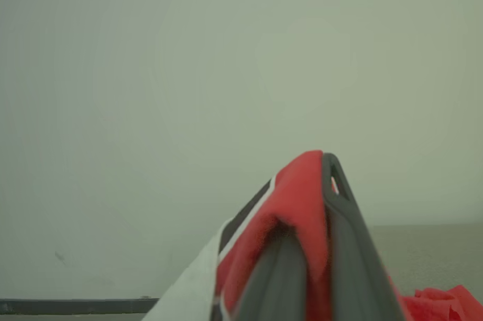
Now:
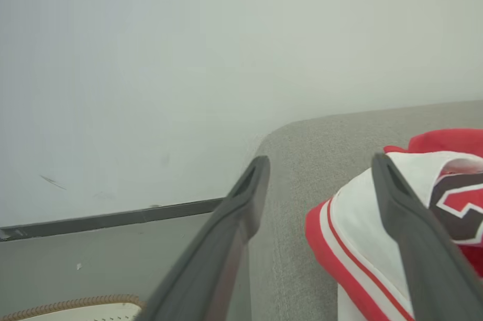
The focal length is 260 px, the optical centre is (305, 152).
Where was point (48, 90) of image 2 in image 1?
[94, 182]
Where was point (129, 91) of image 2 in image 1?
[159, 191]
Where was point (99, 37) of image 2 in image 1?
[151, 150]
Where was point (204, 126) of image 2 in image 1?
[212, 225]
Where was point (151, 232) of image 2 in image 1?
out of view
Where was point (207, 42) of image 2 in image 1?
[231, 161]
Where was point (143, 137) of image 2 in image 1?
[157, 229]
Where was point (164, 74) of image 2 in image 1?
[191, 181]
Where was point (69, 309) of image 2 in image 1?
out of view
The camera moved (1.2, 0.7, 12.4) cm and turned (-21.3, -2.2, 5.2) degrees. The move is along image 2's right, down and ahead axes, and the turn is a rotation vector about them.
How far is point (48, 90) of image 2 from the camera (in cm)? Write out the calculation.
In image 1: (94, 182)
Lens distortion: too large to triangulate
Depth by eye: about 43.4 cm
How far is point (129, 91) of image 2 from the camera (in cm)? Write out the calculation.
In image 1: (159, 191)
Lens distortion: small
Corrected for the turn = (159, 191) rotated by (21.3, 2.2, -5.2) degrees = (171, 106)
Shift in x = 171 - 129 = 42 px
Pixels from centre = 171 - 305 = -134 px
Depth = (focal length * move right - pixels from centre * move ahead) / shift = (260 * 1.2 - (-134) * 12.4) / 42 = (312 - (-1661.6)) / 42 = 1973.6 / 42 = 47.0 cm
